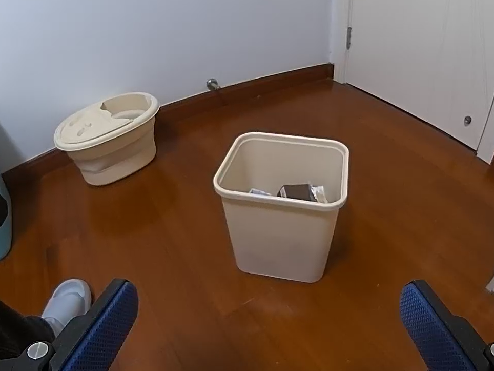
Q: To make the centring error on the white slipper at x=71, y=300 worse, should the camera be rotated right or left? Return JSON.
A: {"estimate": "right"}
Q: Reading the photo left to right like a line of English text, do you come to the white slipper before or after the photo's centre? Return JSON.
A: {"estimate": "before"}
